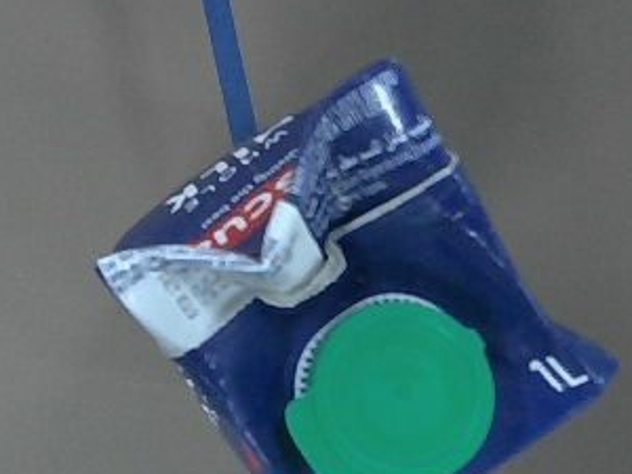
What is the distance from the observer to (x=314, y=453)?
0.165 metres

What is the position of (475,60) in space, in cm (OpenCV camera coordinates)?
(5.9, -6.6, 36.8)

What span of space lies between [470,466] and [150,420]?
0.202 metres

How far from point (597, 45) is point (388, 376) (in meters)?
0.243

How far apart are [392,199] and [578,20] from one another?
0.231 meters

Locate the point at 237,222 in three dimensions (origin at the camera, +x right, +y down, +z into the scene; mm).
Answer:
(-16, -3, 198)

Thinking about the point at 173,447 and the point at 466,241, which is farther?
the point at 173,447

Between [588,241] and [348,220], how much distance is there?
8.70 inches

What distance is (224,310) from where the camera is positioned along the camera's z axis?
6.49 inches

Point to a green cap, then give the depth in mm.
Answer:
(392, 405), 167 mm

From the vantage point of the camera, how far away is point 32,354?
35.1cm

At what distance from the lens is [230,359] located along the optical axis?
6.54 inches

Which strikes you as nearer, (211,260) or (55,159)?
(211,260)

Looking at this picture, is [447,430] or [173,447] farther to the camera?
[173,447]

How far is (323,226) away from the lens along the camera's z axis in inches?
6.75

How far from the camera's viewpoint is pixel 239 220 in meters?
0.198

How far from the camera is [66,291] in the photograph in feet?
1.156

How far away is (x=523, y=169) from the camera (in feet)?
1.213

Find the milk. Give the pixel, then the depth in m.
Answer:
(365, 350), 0.169 m
